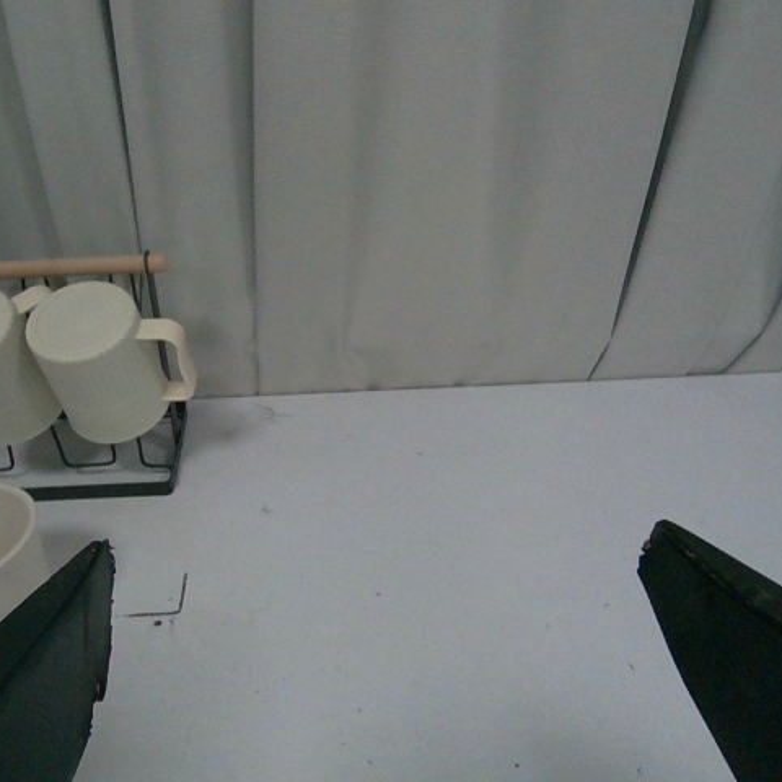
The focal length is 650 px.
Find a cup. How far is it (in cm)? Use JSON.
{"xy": [90, 341], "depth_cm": 42.5}
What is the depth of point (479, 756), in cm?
33.4
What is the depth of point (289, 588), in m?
0.43
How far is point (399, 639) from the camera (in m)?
0.40
